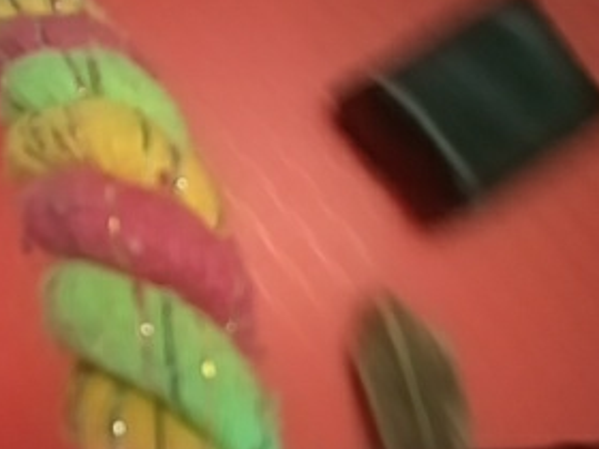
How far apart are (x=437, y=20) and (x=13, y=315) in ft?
0.41

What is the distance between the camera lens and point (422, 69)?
158 millimetres

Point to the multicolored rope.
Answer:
(125, 285)

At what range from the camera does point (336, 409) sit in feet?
0.54

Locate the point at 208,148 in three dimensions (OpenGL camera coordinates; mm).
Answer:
(-21, 18, -167)

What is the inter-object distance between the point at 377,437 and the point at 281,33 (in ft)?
0.32

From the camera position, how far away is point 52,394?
0.15 meters

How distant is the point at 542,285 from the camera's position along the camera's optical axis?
0.587ft

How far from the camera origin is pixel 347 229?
0.17m

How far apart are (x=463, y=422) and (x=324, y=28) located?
99 millimetres

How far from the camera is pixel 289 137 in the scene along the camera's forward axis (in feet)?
0.56

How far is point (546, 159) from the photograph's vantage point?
0.16 metres

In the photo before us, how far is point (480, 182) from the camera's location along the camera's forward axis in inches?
6.17

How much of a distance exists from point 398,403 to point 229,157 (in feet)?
0.23

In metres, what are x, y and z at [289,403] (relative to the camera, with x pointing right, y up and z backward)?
(-0.002, -0.041, -0.162)
